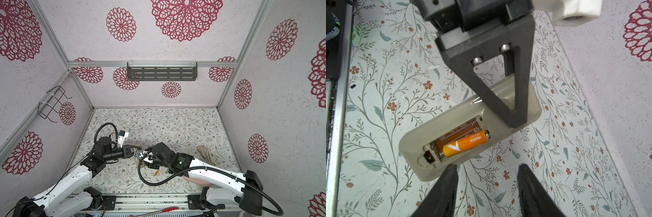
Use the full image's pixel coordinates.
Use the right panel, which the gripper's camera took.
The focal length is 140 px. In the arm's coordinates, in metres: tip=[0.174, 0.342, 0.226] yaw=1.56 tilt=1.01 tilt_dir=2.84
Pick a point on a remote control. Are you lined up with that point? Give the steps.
Remote control: pixel (416, 144)
Going straight down, the gripper lands at: (441, 171)
Offset right in the picture ≈ -0.046 m
Offset up in the picture ≈ 0.020 m
Picture right, in the arm's axes = (cos(yaw), sin(yaw)) = (cos(1.56), sin(1.56)) = (0.011, 1.000)
Picture up, in the arm's axes = (-sin(yaw), cos(yaw)) = (-1.000, 0.011)
Move = offset right × picture right + offset up × picture up = -0.046 × (0.011, 1.000) + 0.020 × (-1.000, 0.011) = (-0.021, -0.046) m
Goal = tip + move = (0.174, 0.342) + (-0.021, -0.046) = (0.153, 0.296) m
Length of the move = √((-0.021)² + (-0.046)²) = 0.051 m
Lined up (within 0.02 m)? 0.051 ≥ 0.02, so no
